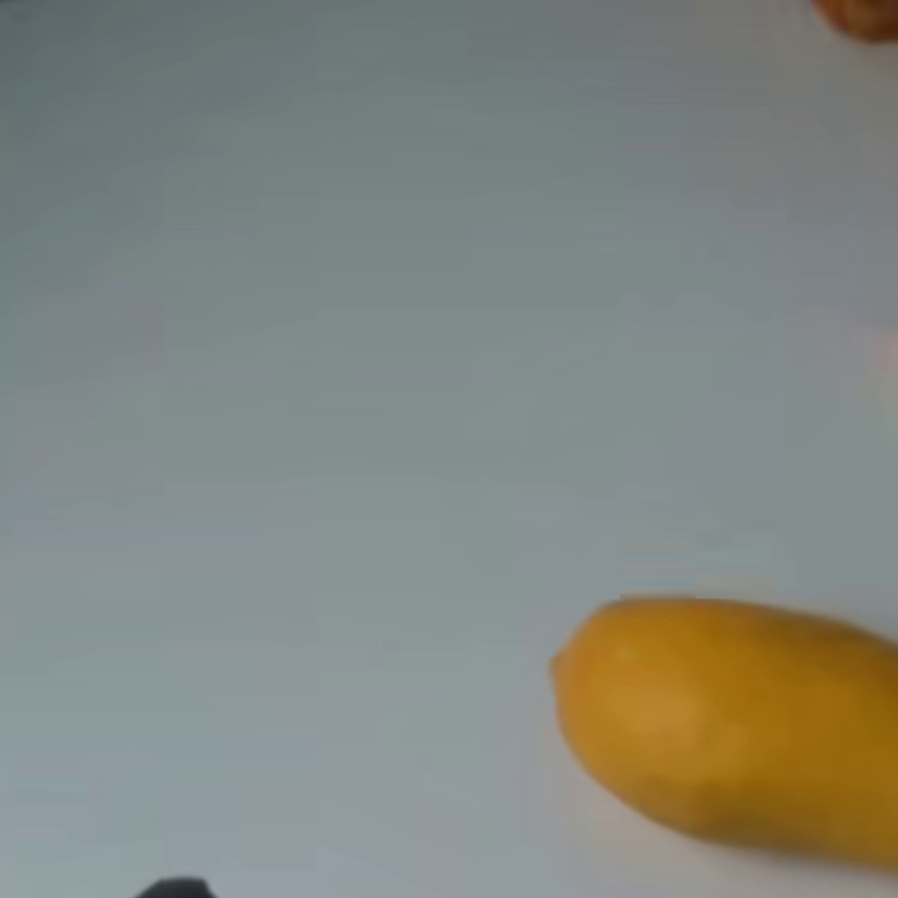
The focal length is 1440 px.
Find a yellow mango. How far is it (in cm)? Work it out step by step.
Location: (749, 725)
Endpoints: (764, 846), (801, 614)
Size in the image = √((801 − 764)² + (846 − 614)²) = 235 px
True size ≈ 5.7 cm
Distance from the camera = focal length × true size / size in the image = 1440 × 5.7 / 235 = 34.9 cm
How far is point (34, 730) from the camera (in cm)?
40.6
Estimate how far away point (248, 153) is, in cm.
52.6
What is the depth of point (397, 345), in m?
0.473
